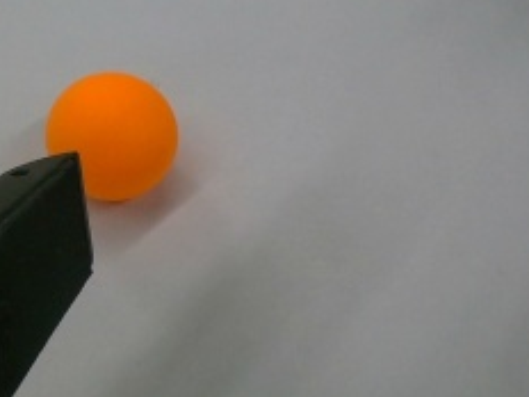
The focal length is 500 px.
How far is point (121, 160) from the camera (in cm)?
14.6
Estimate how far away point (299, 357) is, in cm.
14.9
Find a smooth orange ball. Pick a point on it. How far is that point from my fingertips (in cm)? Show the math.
Where the fingertips would meet: at (324, 171), depth ≈ 11.2 cm
Smooth orange ball: at (110, 122), depth ≈ 14.4 cm
Forward = object depth - fingertip depth = 14.4 - 11.2 = 3.2 cm
Right of the fingertips ≈ -5.9 cm
Down from the fingertips ≈ -1.4 cm
Straight-line distance = √(forward² + right² + down²) = √(3.2² + (-5.9)² + (-1.4)²) = 6.9 cm
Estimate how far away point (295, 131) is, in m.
0.196
